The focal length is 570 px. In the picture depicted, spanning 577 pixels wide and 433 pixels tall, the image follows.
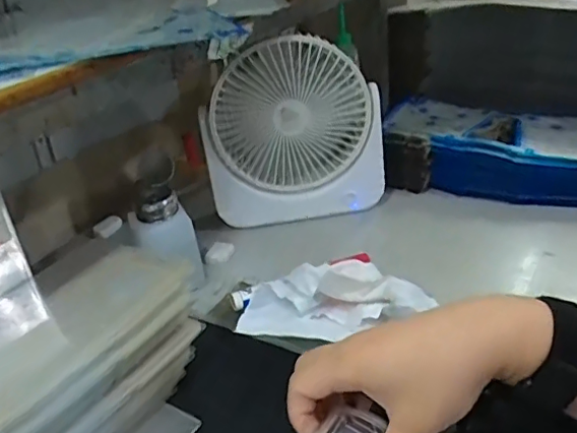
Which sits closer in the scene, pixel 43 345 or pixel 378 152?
pixel 43 345

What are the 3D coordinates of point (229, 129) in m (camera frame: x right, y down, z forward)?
(-0.063, -0.092, 0.602)

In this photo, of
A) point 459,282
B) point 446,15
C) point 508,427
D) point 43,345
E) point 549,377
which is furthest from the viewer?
point 446,15

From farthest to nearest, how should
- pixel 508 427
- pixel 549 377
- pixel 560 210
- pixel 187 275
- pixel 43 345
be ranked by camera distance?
pixel 560 210 > pixel 187 275 > pixel 43 345 > pixel 508 427 > pixel 549 377

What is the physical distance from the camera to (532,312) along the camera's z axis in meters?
0.332

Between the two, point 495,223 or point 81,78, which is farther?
point 495,223

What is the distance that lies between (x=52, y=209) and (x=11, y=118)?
0.402m

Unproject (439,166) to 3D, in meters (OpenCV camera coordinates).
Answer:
(0.178, -0.059, 0.672)

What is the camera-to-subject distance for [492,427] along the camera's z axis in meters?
0.354

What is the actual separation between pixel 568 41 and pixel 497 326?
0.475 meters

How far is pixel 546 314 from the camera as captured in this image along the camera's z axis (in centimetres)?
32.9

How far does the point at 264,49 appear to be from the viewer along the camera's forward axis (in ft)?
1.827

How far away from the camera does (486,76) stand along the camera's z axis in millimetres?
783

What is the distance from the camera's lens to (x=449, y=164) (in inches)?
26.18

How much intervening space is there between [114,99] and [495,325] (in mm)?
286

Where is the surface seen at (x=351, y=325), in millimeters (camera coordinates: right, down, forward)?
(54, 92, 480)

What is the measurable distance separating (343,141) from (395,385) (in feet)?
1.094

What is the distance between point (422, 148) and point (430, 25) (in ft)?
0.613

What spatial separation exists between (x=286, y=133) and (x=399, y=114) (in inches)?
8.40

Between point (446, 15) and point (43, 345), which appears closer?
point (43, 345)

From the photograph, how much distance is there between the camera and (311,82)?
576 millimetres

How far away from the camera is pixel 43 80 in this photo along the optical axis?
0.332 meters

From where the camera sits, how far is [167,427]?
416 millimetres
